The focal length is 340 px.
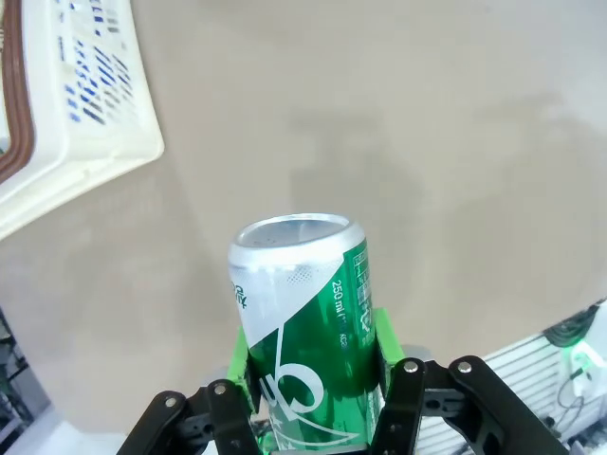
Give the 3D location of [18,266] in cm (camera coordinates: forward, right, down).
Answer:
(37.5, -41.4, 4.9)

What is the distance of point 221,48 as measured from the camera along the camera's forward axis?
1.029ft

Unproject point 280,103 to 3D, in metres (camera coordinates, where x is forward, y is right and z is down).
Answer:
(0.326, -0.024, -0.129)

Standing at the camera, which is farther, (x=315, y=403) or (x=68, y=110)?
(x=68, y=110)

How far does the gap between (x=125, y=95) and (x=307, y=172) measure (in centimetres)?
19.2

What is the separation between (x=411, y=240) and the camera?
1.163 feet

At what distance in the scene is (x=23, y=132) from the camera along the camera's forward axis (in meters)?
0.137

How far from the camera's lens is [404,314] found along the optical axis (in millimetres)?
373

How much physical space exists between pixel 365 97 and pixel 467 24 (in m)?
0.152

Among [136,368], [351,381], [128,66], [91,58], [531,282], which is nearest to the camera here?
[351,381]

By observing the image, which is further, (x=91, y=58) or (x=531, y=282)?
(x=531, y=282)

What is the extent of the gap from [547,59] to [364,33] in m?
0.232

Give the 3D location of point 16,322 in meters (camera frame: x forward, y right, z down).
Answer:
(0.396, -0.456, 0.143)

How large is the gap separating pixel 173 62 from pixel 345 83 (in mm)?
184

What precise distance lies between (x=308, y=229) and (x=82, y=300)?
1.320 feet

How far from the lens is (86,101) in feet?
0.635

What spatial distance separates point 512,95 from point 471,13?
4.06 inches

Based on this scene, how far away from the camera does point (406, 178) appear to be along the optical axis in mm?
340

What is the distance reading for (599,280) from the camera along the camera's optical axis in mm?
360

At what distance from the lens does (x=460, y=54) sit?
308 millimetres

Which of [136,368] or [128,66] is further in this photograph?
[136,368]

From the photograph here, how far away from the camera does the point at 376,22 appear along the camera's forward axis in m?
0.304

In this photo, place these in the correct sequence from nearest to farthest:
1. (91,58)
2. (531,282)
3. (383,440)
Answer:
(383,440)
(91,58)
(531,282)
